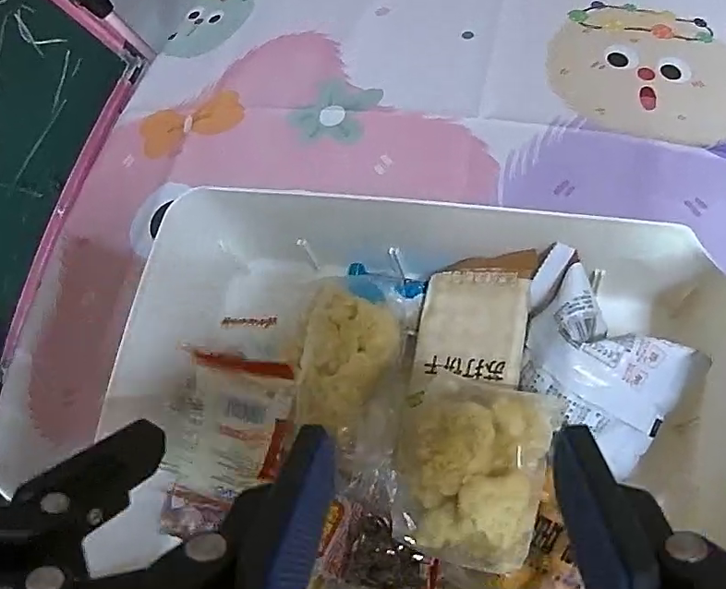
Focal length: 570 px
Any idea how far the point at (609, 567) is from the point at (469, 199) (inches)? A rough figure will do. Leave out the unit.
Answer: 12
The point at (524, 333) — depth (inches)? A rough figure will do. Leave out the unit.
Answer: 11
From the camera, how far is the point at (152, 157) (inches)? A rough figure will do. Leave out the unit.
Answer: 18
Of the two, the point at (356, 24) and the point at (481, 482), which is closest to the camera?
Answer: point at (481, 482)
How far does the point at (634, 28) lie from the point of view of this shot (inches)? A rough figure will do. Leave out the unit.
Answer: 16
